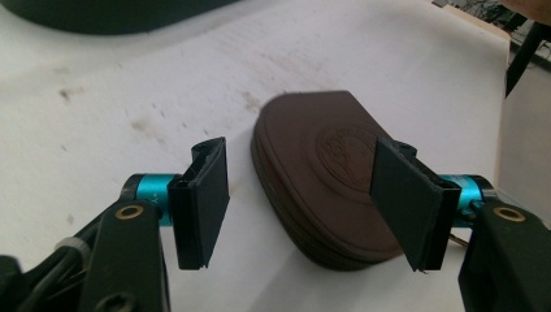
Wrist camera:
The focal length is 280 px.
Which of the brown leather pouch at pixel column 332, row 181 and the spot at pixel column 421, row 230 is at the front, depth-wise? spot at pixel column 421, row 230
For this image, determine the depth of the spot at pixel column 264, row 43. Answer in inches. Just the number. 10.2
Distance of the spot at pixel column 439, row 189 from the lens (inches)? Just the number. 2.9
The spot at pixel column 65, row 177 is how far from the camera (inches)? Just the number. 5.5
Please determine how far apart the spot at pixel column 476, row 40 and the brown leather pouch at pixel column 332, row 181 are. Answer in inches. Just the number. 15.3
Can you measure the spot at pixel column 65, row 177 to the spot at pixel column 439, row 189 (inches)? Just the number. 6.4
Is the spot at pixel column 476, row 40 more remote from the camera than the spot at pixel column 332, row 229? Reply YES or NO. YES
